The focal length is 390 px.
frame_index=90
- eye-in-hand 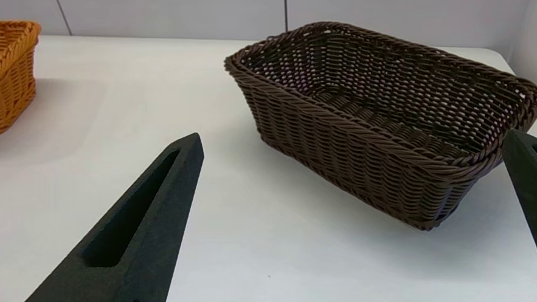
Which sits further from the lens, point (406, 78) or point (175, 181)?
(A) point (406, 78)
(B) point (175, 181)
A
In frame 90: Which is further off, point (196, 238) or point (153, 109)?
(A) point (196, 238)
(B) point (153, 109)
B
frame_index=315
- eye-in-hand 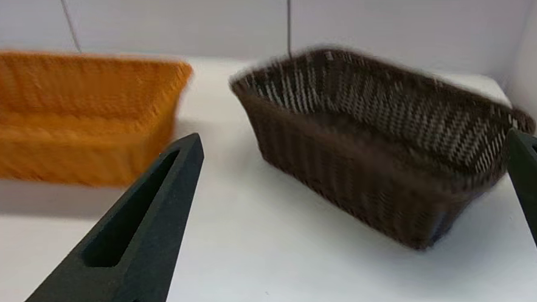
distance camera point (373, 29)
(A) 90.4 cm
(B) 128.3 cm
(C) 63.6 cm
C
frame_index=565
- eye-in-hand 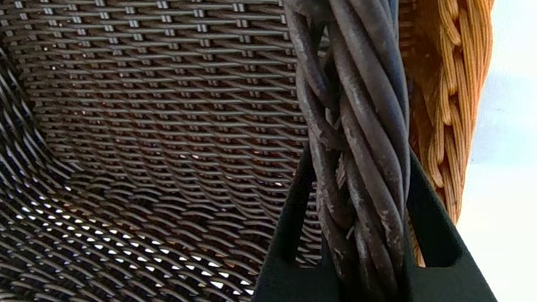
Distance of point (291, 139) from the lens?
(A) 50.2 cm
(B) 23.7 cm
B
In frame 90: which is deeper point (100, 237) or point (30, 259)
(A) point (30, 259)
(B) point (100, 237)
A
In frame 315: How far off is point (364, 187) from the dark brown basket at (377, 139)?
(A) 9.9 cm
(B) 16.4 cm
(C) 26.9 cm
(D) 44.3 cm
B
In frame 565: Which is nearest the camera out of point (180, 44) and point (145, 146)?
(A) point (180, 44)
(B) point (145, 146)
A
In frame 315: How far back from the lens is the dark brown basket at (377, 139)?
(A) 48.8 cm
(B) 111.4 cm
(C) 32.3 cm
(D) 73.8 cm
A
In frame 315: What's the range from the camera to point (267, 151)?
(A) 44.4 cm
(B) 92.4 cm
A
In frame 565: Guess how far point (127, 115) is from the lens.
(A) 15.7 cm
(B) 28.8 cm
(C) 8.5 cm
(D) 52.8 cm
B
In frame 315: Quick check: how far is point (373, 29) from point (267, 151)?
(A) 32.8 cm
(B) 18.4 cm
A
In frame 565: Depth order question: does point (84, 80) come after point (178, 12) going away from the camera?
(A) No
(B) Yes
B
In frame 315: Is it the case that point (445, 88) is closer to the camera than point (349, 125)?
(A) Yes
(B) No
A
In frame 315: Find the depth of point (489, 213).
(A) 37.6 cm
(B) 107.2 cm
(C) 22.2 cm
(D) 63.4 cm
A
